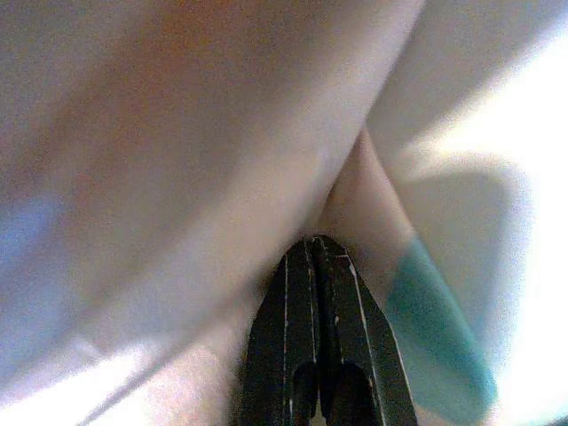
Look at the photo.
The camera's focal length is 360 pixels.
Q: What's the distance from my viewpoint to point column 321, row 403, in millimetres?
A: Roughly 63 millimetres.
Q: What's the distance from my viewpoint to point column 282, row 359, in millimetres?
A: Roughly 65 millimetres.
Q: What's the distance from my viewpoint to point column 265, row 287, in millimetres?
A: Roughly 83 millimetres.
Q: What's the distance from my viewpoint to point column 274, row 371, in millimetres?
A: Roughly 63 millimetres.
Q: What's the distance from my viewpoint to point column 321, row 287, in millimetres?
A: Roughly 79 millimetres.
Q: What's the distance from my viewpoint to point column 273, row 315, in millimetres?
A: Roughly 73 millimetres.
